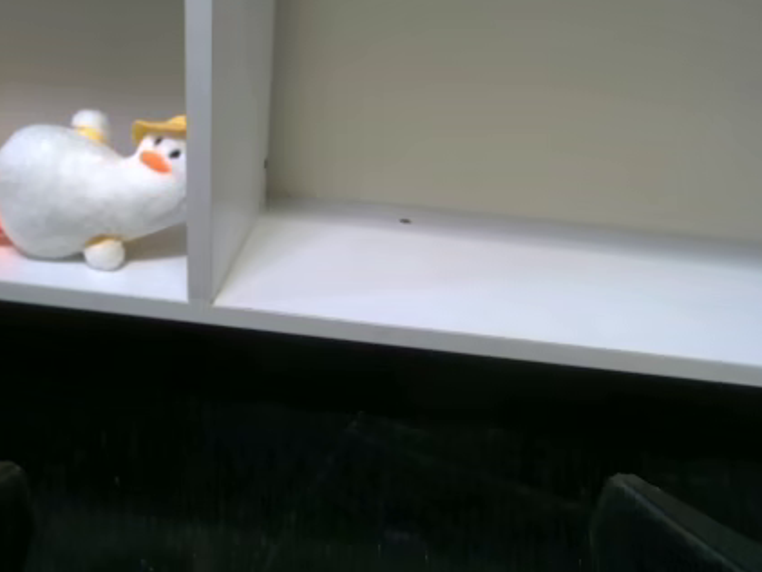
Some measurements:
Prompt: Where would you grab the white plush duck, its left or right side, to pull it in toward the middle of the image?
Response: right

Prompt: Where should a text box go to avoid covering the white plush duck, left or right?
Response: right

